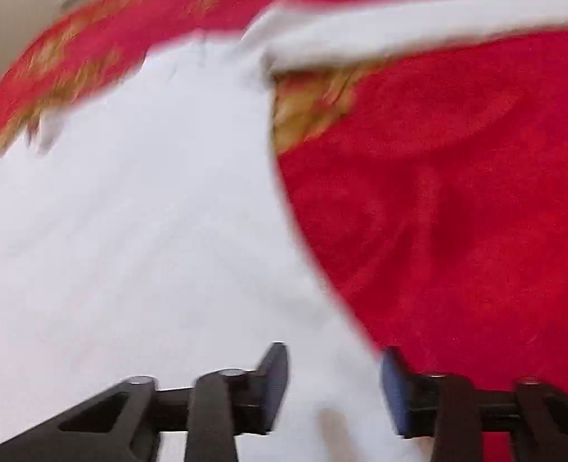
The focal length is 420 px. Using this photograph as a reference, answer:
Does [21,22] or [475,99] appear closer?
[475,99]

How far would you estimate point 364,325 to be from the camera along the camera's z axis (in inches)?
8.36

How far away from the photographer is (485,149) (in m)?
0.26

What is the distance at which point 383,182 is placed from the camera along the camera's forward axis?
0.27 m

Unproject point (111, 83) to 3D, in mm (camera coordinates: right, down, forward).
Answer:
(-267, -224, 577)

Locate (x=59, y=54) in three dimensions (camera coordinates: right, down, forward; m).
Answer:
(-0.607, -0.469, 0.934)

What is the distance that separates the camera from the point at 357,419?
0.594 feet

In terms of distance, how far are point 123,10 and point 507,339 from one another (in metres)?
1.15

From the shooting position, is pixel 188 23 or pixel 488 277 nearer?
pixel 488 277

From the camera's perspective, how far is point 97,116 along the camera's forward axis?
1.580 ft

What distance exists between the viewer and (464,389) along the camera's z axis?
0.08m

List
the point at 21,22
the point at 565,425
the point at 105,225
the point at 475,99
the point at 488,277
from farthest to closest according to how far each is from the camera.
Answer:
the point at 21,22 > the point at 105,225 > the point at 475,99 > the point at 488,277 > the point at 565,425

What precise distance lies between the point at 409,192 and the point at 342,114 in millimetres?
102

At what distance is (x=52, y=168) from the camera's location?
439 mm

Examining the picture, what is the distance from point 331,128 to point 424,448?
237 mm

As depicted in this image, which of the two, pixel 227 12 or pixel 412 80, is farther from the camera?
pixel 227 12

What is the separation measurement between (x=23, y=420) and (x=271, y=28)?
0.45 m

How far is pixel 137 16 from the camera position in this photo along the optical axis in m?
0.83

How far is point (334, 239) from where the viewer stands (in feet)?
0.83

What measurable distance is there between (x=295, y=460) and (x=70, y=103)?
0.64 meters

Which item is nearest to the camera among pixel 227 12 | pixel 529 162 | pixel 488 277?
pixel 488 277

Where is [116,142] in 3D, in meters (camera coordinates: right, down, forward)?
(-0.177, -0.093, 0.410)

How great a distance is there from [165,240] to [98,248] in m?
0.07
